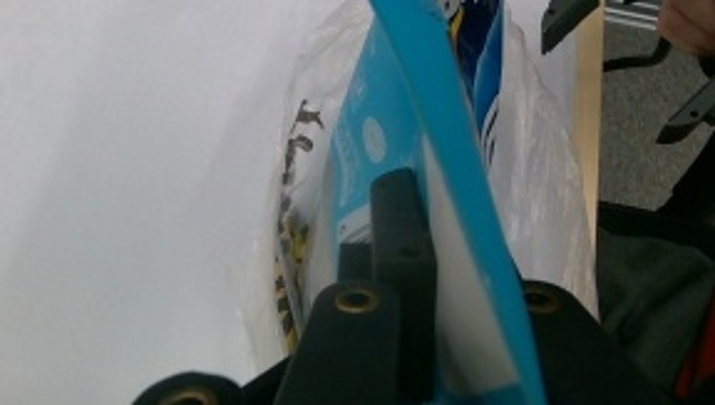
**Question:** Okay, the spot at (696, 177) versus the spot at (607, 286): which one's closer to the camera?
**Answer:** The spot at (607, 286)

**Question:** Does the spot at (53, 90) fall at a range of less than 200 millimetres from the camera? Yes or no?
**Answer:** No

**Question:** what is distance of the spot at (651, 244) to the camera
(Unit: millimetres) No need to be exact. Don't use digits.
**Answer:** Four hundred thirty-two millimetres

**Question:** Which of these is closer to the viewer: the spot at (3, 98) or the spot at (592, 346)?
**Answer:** The spot at (592, 346)

